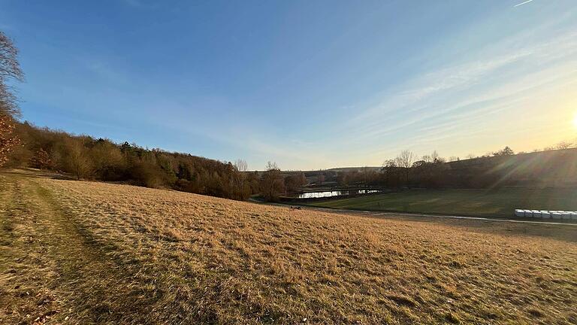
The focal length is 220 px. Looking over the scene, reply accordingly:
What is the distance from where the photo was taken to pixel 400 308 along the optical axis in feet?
17.6

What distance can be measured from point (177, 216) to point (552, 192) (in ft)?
258

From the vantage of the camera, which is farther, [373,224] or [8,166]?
[8,166]

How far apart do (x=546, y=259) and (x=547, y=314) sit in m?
8.22

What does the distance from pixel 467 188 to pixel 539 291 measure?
87.5 m

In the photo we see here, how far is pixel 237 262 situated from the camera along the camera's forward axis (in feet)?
24.0

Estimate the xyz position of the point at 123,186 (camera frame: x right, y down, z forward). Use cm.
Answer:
(-2480, 356, 3316)

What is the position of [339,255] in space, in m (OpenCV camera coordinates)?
(2.13, 3.89, 9.25)

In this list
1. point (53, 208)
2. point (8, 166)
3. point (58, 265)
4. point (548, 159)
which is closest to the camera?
point (58, 265)

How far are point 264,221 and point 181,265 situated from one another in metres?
8.44

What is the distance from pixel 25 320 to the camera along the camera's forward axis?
12.9ft

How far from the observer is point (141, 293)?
507 cm

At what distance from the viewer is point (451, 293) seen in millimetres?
6367

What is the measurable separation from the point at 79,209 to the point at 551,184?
96.4m

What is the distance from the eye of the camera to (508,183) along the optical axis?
69875 mm

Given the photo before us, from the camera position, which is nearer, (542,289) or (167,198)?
(542,289)

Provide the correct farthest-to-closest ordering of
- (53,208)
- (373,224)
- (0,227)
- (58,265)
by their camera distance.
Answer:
(373,224) > (53,208) > (0,227) > (58,265)

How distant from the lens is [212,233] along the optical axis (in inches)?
416

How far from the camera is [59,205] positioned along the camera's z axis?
1312 centimetres

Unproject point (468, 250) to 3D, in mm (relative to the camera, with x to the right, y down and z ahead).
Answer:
(9724, 4730, 11914)

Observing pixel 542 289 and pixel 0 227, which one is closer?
pixel 542 289

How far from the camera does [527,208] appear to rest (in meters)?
40.9

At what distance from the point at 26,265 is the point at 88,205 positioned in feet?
30.9
